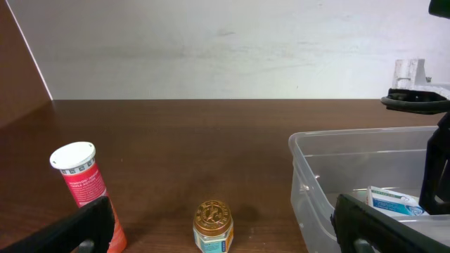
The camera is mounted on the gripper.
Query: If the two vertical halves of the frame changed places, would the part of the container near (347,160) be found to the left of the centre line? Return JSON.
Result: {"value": "yes"}
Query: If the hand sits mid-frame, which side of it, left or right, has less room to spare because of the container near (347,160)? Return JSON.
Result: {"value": "right"}
